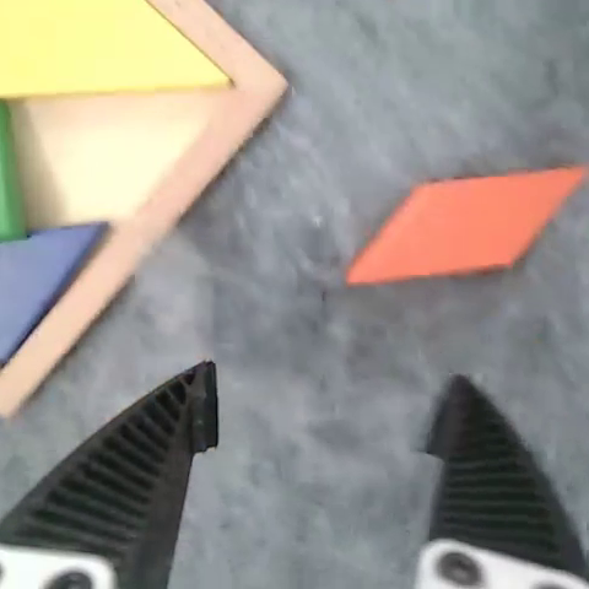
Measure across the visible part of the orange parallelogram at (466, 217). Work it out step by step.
Actual size ≈ 2.7 cm
Opposite edges: (462, 177), (472, 271)
Size in pixels = √((472 - 462)² + (271 - 177)²) = 95 px
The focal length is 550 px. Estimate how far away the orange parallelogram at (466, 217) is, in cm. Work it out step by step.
Depth = focal length · actual size / size in pixels = 550 · 2.7 / 95 = 15.6 cm
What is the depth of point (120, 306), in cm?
16.2
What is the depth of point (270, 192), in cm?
15.9
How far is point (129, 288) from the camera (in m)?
0.16
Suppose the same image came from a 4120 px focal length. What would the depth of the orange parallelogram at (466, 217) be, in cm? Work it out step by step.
Depth = focal length · actual size / size in pixels = 4120 · 2.7 / 95 = 117.1 cm
